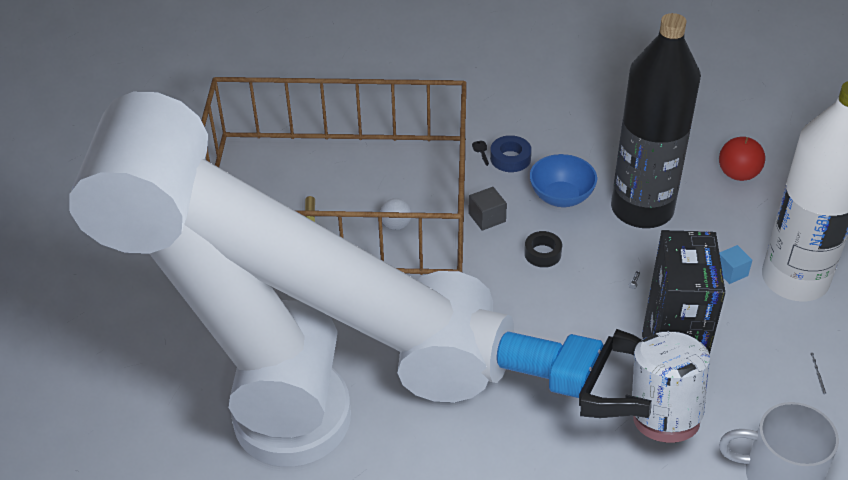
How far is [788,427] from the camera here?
132.0cm

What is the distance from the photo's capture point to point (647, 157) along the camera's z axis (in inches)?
59.35

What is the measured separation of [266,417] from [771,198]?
0.788 meters

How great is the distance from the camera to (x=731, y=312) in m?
1.490

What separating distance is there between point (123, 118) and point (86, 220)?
0.101m

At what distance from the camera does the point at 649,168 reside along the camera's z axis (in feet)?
4.986

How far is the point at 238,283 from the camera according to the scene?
118.1cm

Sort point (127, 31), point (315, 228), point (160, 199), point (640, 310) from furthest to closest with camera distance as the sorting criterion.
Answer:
point (127, 31)
point (640, 310)
point (315, 228)
point (160, 199)

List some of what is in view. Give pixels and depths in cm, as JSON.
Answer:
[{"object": "cube", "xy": [487, 208], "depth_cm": 157.5}, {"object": "bottle", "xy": [656, 128], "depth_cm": 147.1}]

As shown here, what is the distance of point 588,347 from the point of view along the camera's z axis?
131.8cm

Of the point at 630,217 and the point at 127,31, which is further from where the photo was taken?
the point at 127,31

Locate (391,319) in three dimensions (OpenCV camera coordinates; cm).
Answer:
(-3.6, 8.7, 127.8)

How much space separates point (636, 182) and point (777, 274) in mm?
215

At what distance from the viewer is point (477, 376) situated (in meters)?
1.336

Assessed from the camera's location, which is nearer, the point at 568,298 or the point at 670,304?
the point at 670,304

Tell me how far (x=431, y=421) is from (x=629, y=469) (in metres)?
0.235

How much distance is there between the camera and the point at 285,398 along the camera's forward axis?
1.260 metres

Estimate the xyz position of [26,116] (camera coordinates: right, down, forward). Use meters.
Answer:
(-0.607, -0.189, 1.783)
